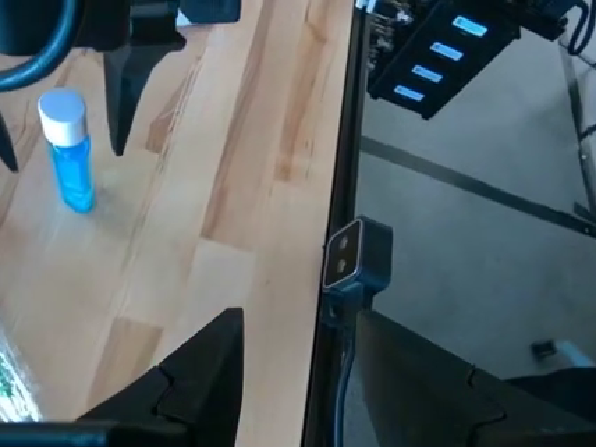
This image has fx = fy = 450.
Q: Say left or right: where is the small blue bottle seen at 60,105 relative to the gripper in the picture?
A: left
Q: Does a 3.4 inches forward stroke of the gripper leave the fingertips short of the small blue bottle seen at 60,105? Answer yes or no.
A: Yes
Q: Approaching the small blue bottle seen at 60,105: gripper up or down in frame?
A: up
